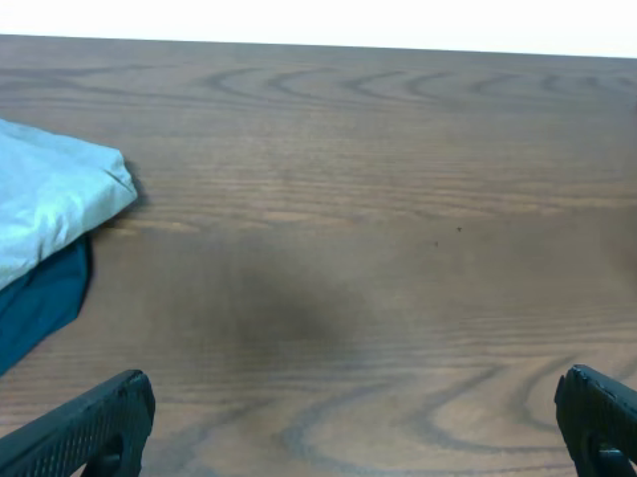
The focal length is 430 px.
Question: How far must the arm move sideways so the gripper is aligned with the fabric at (27, 186) (centimetres)? Answer in a sentence.
Answer: Laterally, the fabric at (27, 186) lies away from the gripper tips by 28.4 centimeters left.

Question: Along the approach direction, how far must the gripper still advance to reach the fabric at (27, 186) (centimetres)? Answer in a sentence.
Answer: The remaining forward travel before the fingers are even with the fabric at (27, 186) is 27.8 centimeters.

